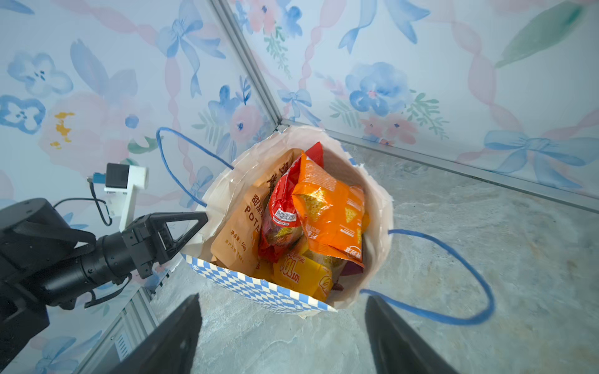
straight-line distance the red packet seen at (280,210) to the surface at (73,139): 0.464 metres
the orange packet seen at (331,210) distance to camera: 0.287 metres
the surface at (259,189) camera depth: 0.356 metres
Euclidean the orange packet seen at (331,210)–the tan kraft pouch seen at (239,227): 0.138 metres
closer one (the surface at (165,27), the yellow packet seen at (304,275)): the yellow packet seen at (304,275)
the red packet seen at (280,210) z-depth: 0.331 metres
